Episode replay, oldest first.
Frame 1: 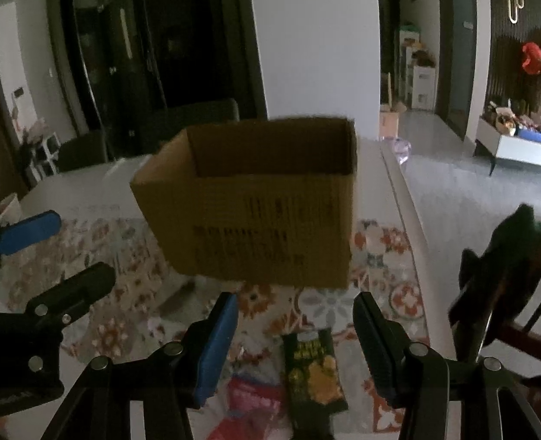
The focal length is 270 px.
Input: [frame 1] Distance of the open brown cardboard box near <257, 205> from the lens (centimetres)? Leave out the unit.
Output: 23.3
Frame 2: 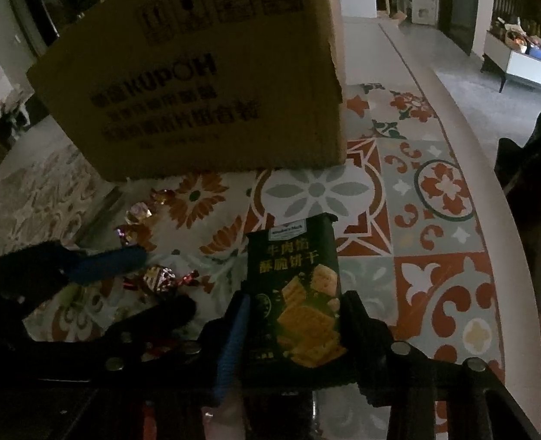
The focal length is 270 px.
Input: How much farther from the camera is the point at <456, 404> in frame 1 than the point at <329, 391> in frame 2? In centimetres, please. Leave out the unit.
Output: 5.2
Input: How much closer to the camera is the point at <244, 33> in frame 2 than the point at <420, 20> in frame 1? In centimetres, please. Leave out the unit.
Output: 237.4
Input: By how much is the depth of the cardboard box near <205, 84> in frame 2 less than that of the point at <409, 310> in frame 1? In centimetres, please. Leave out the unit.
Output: 12.5
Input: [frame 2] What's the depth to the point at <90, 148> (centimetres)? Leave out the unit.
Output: 19.2
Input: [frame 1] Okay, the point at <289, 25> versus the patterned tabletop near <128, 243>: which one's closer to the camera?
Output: patterned tabletop near <128, 243>
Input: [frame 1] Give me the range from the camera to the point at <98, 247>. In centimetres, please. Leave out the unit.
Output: 43.7
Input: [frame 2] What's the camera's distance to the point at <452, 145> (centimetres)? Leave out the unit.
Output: 16.8
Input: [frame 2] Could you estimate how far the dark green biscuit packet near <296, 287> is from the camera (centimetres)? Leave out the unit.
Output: 11.3
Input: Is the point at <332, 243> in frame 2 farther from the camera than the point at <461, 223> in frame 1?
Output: no
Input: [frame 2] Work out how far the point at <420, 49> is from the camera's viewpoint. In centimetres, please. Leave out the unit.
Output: 174.2
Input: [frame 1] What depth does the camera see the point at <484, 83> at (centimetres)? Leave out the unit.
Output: 147.0
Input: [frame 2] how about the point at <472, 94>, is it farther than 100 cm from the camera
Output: yes
